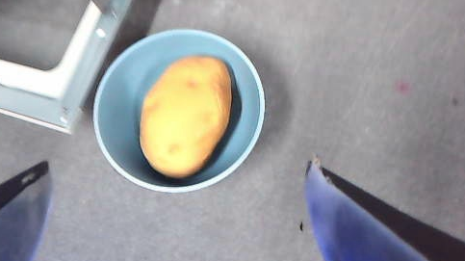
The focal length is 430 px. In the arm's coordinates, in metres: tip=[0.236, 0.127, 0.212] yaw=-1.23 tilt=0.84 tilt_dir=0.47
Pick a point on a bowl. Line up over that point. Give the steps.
Bowl: pixel (115, 91)
Going straight down, the gripper lands at: (215, 248)
Offset right in the image ≈ -0.072 m
Offset up in the image ≈ 0.108 m
Image right, in the arm's axes = (cos(yaw), sin(yaw)) = (cos(-1.23), sin(-1.23)) = (0.334, -0.942)
Image up, in the arm's axes = (-sin(yaw), cos(yaw)) = (0.942, 0.334)
Move = offset right × image right + offset up × image up = -0.072 × (0.334, -0.942) + 0.108 × (0.942, 0.334) = (0.078, 0.104) m
New position = tip + move = (0.236, 0.127) + (0.078, 0.104) = (0.314, 0.231) m
Distance to move = √(0.078² + 0.104²) = 0.130 m
Lined up before moving (within 0.02 m)? 0.130 ≥ 0.02, so no
